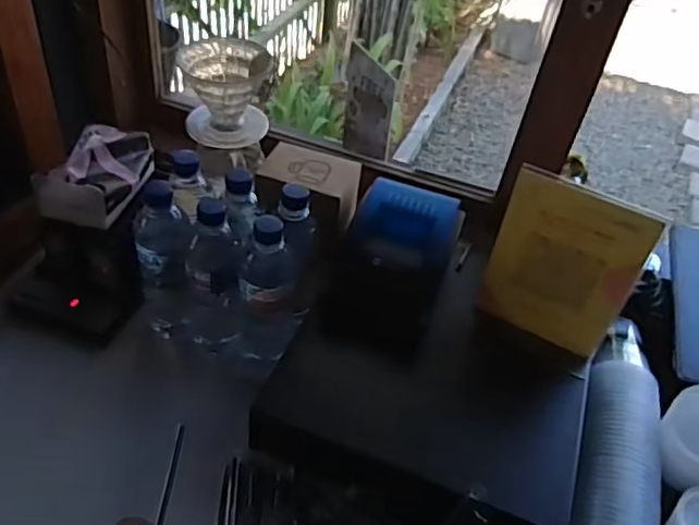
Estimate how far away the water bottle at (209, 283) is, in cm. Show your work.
Endpoints: (215, 198), (210, 350)
True span ≈ 17.9 cm
Apparent span = √((215 − 210)² + (350 − 198)²) = 152 px
Focal length ≈ 640 px
Depth = focal length × true span / apparent span = 640 × 17.9 / 152 = 75.4 cm
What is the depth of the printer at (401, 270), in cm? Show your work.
Endpoints: (417, 187), (364, 344)
True span ≈ 20.0 cm
Apparent span = √((417 − 364)² + (344 − 187)²) = 166 px
Depth = focal length × true span / apparent span = 640 × 20.0 / 166 = 77.1 cm
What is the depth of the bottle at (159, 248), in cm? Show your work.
Endpoints: (162, 179), (162, 334)
True span ≈ 18.7 cm
Apparent span = 334 − 179 = 155 px
Depth = focal length × true span / apparent span = 640 × 18.7 / 155 = 77.2 cm
